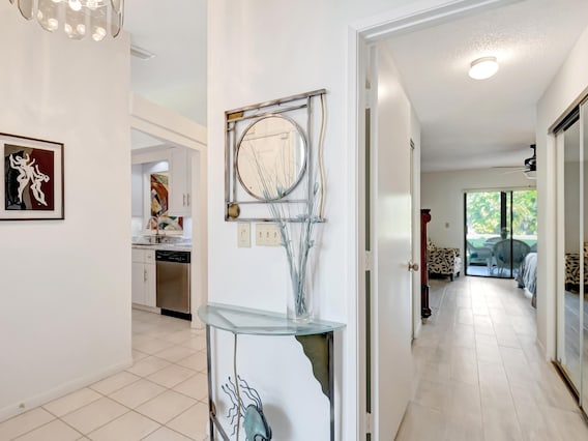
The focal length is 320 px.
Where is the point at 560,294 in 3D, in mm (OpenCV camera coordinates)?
(2175, 605, 2704)

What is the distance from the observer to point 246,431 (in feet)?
4.65

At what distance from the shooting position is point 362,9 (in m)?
1.38

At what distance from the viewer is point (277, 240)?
1553 mm

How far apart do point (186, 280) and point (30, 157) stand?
2203mm

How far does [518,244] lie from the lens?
715 centimetres

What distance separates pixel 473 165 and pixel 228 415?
719 cm

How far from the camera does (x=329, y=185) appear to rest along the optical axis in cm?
144

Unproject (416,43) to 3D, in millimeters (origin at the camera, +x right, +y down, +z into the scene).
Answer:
(827, -1195, 2201)

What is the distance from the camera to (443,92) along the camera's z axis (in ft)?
9.96

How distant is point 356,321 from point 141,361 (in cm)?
229

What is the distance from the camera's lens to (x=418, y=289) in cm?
355

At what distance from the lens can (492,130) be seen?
437cm

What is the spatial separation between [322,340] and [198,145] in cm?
293

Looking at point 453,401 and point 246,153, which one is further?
point 453,401

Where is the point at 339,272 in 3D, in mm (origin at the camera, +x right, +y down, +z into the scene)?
(196, 230, 1415)

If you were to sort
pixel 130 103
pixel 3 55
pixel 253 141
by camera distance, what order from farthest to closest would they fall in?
1. pixel 130 103
2. pixel 3 55
3. pixel 253 141

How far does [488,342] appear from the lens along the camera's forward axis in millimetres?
3401

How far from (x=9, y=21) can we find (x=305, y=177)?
2.21m

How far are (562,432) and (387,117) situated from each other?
215 cm

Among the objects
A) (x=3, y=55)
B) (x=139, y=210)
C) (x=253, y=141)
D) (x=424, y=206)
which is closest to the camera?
(x=253, y=141)

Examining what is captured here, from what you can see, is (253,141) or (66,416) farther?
(66,416)

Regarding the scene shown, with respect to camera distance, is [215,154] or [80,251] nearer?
[215,154]
